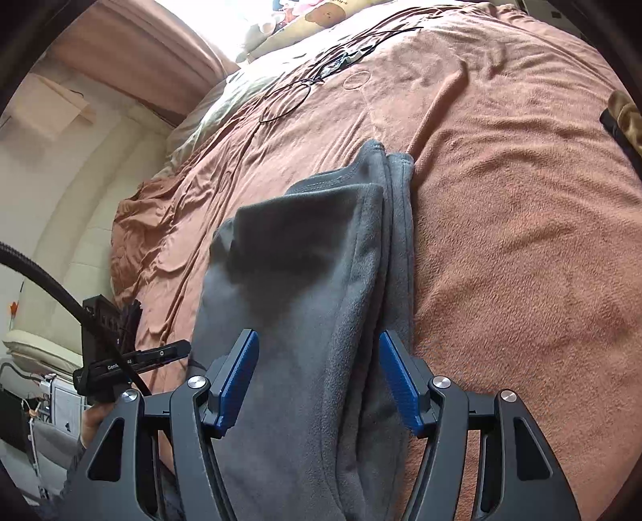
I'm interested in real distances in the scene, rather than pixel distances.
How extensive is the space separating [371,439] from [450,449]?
104 millimetres

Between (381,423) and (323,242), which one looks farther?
(323,242)

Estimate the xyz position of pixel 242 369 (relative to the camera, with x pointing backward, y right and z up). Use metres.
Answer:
(-0.087, -0.030, -0.039)

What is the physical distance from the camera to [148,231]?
76.5 cm

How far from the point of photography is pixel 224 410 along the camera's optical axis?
0.210 feet

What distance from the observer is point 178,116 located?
4.151 feet

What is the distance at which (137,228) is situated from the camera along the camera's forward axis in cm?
78.4

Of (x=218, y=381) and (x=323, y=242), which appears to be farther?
(x=323, y=242)

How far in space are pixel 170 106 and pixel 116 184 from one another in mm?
615

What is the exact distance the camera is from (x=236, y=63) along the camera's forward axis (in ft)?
3.622

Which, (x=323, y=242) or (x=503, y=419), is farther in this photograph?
(x=323, y=242)

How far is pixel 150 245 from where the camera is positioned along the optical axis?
76.2 centimetres

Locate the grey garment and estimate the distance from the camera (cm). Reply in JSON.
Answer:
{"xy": [297, 281], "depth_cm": 17.9}

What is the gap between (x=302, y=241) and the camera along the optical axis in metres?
0.182

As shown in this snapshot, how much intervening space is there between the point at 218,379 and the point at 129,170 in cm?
171.4

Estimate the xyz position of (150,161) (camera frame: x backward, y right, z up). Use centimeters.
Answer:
(-128.3, -113.2, 68.1)

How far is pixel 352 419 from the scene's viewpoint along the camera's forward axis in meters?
0.124

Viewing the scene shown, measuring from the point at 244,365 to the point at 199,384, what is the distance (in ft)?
0.072
